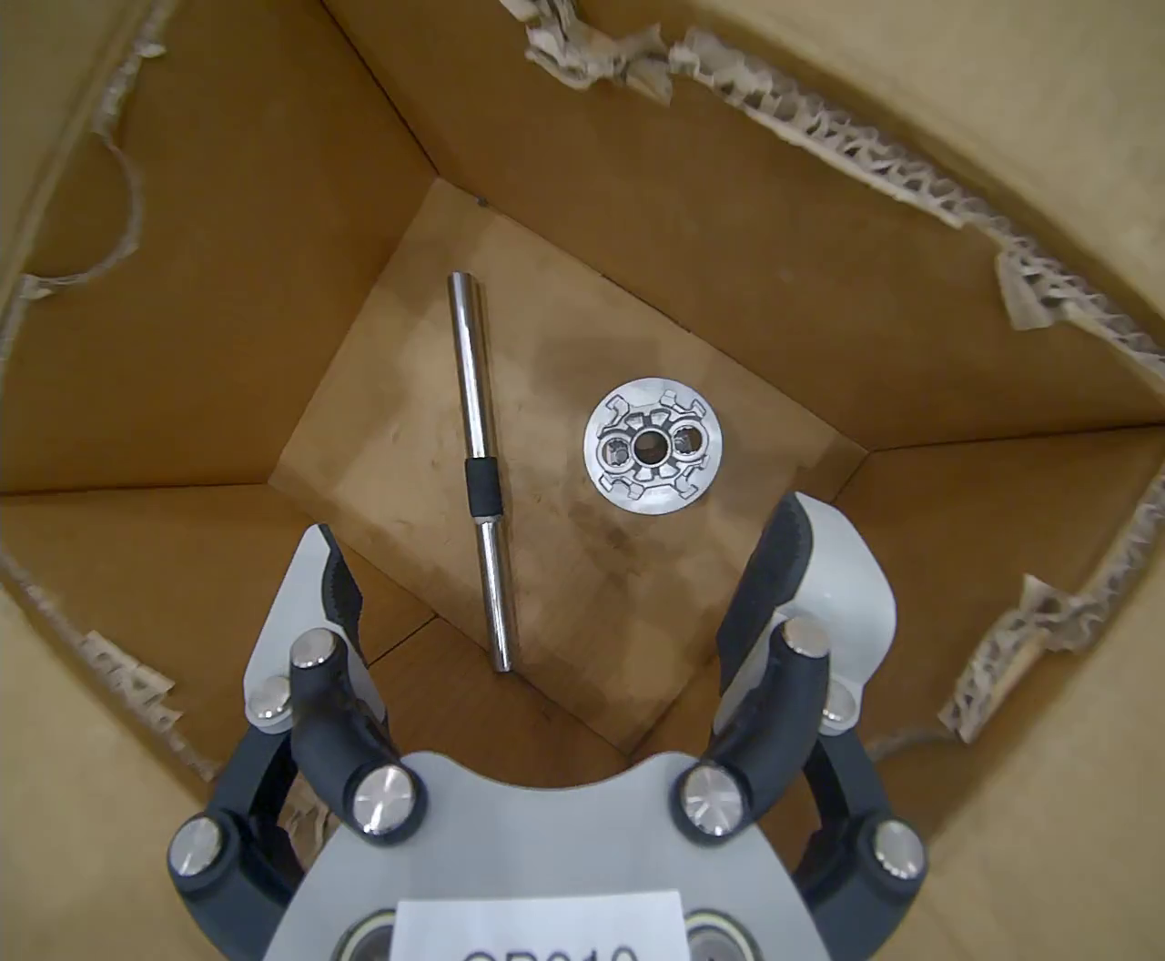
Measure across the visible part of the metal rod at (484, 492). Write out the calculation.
True size ≈ 22.7 cm
Edges: (461, 272), (503, 672)
Apparent size = √((503 - 461)² + (672 - 272)²) = 402 px
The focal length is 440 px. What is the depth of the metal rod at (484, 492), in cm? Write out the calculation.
Distance = focal length · true size / apparent size = 440 · 22.7 / 402 = 24.8 cm
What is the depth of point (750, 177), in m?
0.11
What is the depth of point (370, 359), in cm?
27.1
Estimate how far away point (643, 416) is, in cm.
24.4
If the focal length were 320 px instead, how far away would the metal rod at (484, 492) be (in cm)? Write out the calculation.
Distance = focal length · true size / apparent size = 320 · 22.7 / 402 = 18.1 cm
